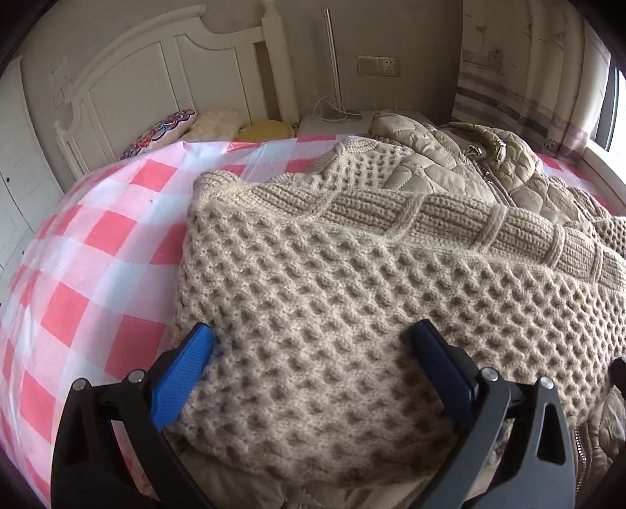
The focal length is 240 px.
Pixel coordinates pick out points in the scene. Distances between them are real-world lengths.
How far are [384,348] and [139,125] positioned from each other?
1.353m

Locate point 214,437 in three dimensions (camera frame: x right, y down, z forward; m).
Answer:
(-0.043, 0.080, 0.079)

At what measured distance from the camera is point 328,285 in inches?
4.73

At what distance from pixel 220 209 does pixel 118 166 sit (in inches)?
12.76

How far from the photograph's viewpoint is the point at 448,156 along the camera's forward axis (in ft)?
0.706

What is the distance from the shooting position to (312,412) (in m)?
0.085

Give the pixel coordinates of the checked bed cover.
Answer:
(98, 235)

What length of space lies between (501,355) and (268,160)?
312 mm

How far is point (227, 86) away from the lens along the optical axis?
30.27 inches

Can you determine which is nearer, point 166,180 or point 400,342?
point 400,342

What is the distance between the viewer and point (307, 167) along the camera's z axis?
0.882ft

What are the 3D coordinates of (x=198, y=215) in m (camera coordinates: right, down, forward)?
(-0.075, -0.028, 0.147)

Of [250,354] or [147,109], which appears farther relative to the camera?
[147,109]

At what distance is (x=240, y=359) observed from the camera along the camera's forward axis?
0.327 ft

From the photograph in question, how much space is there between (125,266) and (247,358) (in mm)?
199

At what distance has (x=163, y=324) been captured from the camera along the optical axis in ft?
0.504

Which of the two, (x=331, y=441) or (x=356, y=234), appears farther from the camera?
(x=356, y=234)

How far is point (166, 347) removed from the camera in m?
0.140
